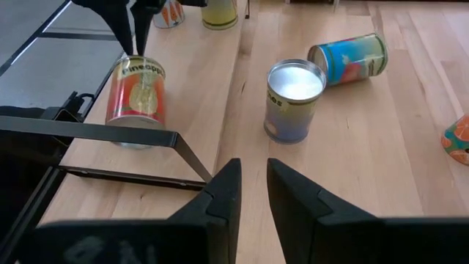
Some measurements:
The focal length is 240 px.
Input: To make the orange-labelled can seen at [135, 103]'s bounding box enclose the blue-labelled can seen at [295, 76] as well, do you extend it on the left or right side?
Output: Right.
Input: If you covered the right half of this photo with your hand, would most of the orange-labelled can seen at [135, 103] still be visible?
Output: Yes.
